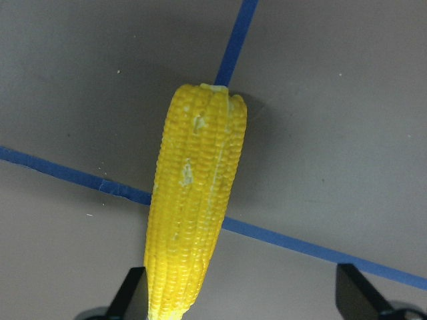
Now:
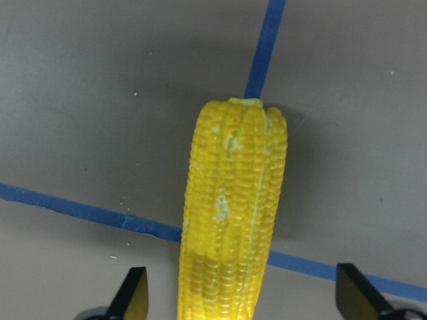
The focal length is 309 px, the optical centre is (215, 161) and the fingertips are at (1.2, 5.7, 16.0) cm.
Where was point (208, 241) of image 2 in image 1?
[173, 201]
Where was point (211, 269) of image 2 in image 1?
[174, 225]
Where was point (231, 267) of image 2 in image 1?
[192, 224]
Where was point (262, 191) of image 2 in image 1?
[221, 163]
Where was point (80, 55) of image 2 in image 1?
[70, 30]
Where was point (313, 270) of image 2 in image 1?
[261, 235]
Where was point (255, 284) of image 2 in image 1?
[211, 240]
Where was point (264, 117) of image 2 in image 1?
[227, 102]
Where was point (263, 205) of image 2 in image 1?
[222, 175]
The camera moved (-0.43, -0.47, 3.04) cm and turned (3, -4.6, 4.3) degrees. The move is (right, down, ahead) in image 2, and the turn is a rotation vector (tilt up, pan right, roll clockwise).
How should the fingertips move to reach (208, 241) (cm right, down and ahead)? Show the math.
In image 1: (173, 201)
Lens distortion: small
Without the rotation = (173, 201) rotated by (-3, 4.6, -4.3) degrees = (202, 219)
Shift in y = 219 − 241 = -22 px
Pixels from centre = 219 − 161 = 58 px
Depth = (focal length × move down − pixels from centre × move ahead) / shift = (309 × (-0.47) − 58 × 3.04) / (-22) = (-145.23 − 176.32) / (-22) = -321.55 / (-22) = 14.6 cm
Right of the camera = (x − centre x) × depth / focal length = (208 − 215) × 14.6 / 309 = -0.3 cm
Down from the camera = (y − centre y) × depth / focal length = (241 − 161) × 14.6 / 309 = 3.8 cm
Offset = (right, down, depth) − fingertips = (-0.3, 3.8, 14.6) − (1.2, 5.7, 16.0) = (-1.5, -1.9, -1.4) cm
Between the fingers? no
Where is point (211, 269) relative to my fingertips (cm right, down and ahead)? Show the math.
In image 1: (174, 225)
Lens distortion: small
Without the rotation = (174, 225) rotated by (-3, 4.6, -4.3) degrees = (204, 244)
Shift in y = 244 − 269 = -25 px
Pixels from centre = 244 − 161 = 83 px
Depth = (focal length × move down − pixels from centre × move ahead) / shift = (309 × (-0.47) − 83 × 3.04) / (-25) = (-145.23 − 252.32) / (-25) = -397.55 / (-25) = 15.9 cm
Right of the camera = (x − centre x) × depth / focal length = (211 − 215) × 15.9 / 309 = -0.2 cm
Down from the camera = (y − centre y) × depth / focal length = (269 − 161) × 15.9 / 309 = 5.6 cm
Offset = (right, down, depth) − fingertips = (-0.2, 5.6, 15.9) − (1.2, 5.7, 16.0) = (-1.4, -0.1, -0.1) cm
Between the fingers? yes
